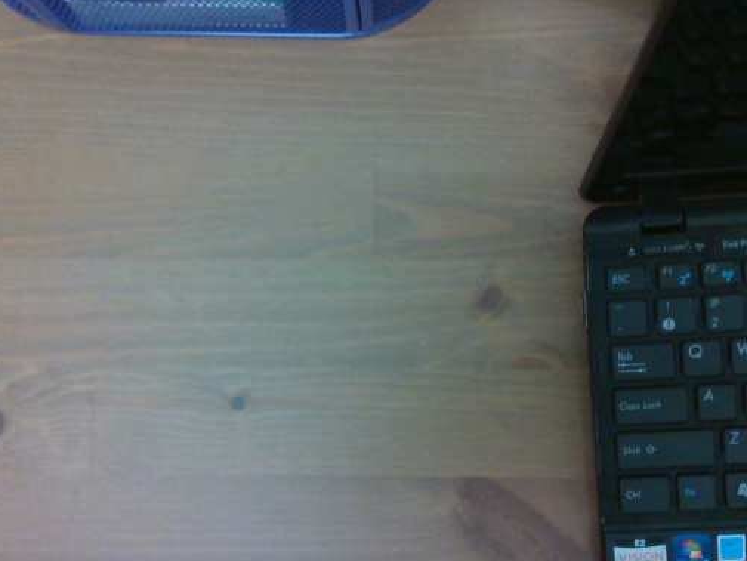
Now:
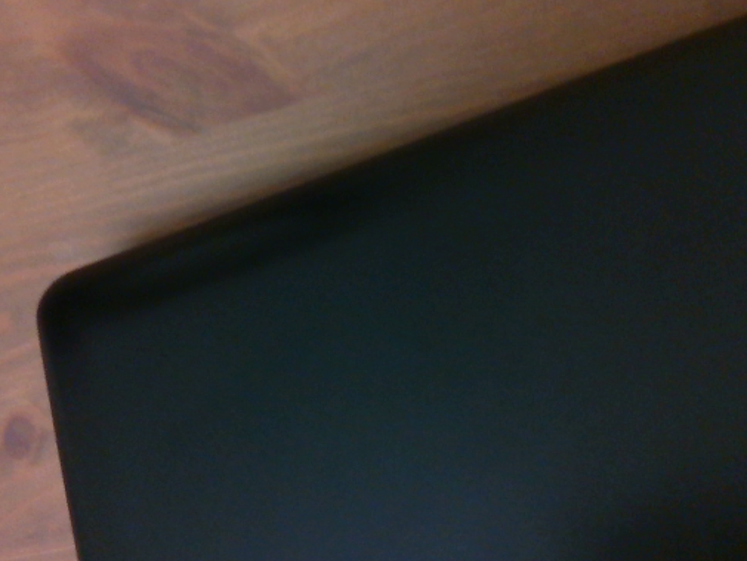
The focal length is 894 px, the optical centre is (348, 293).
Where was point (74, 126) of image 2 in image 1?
[596, 128]
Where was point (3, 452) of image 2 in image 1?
[478, 305]
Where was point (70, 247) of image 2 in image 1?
[566, 195]
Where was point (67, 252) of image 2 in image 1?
[563, 197]
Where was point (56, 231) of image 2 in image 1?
[562, 184]
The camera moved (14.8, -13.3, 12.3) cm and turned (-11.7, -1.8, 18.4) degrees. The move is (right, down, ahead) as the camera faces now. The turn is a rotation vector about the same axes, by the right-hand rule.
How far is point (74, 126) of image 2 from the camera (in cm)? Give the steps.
In image 1: (596, 128)
Lens distortion: small
Corrected for the turn = (596, 128) rotated by (11.7, 1.8, -18.4) degrees = (544, -153)
Parallax in x = 544 - 74 = 470 px
Pixels from centre = 544 - 348 = 196 px
Depth = (focal length · move right - pixels from centre · move ahead) / parallax = (894 · 14.8 - 196 · 12.3) / 470 = (13231.2 - 2410.8) / 470 = 10820.4 / 470 = 23.0 cm
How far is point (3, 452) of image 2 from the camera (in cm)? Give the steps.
In image 1: (478, 305)
Lens distortion: small
Corrected for the turn = (478, 305) rotated by (11.7, 1.8, -18.4) degrees = (477, 75)
Parallax in x = 477 - 3 = 474 px
Pixels from centre = 477 - 348 = 129 px
Depth = (focal length · move right - pixels from centre · move ahead) / parallax = (894 · 14.8 - 129 · 12.3) / 474 = (13231.2 - 1586.7) / 474 = 11644.5 / 474 = 24.6 cm
